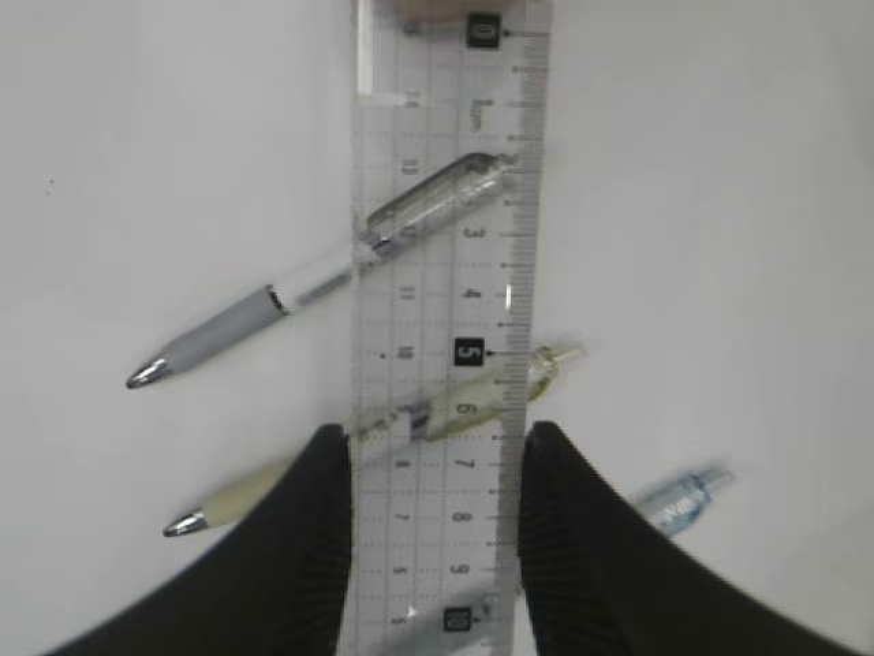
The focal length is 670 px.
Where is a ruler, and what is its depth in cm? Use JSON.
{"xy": [451, 89], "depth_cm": 11.1}
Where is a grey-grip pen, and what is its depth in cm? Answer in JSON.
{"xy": [469, 183], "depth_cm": 11.3}
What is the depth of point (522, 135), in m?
0.114
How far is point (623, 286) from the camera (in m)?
0.221
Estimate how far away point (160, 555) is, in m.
0.227
